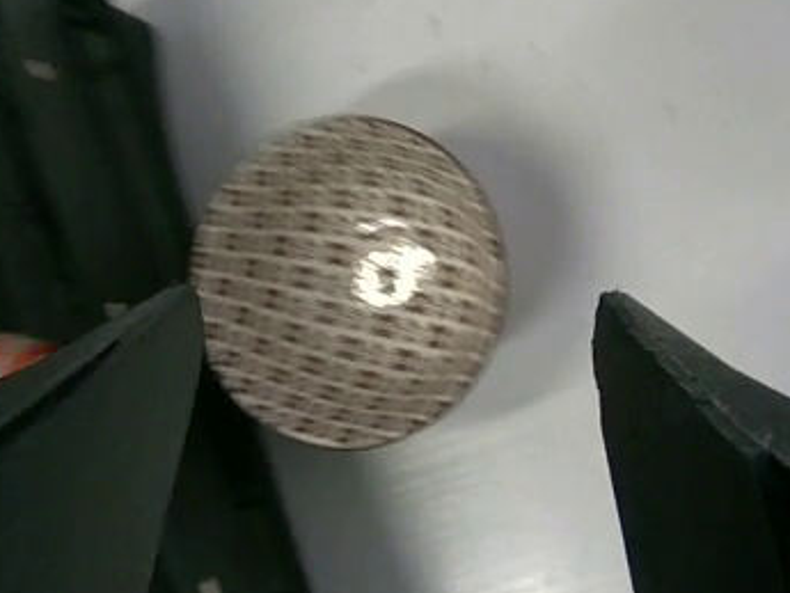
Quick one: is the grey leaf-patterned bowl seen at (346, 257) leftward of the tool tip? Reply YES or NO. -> YES
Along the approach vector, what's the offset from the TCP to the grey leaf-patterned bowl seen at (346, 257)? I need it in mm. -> About 131 mm along the axis.
